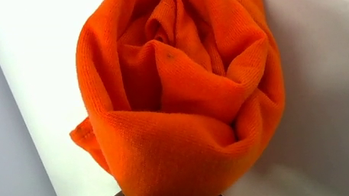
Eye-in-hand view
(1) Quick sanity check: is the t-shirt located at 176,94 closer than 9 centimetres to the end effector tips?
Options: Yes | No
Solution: Yes
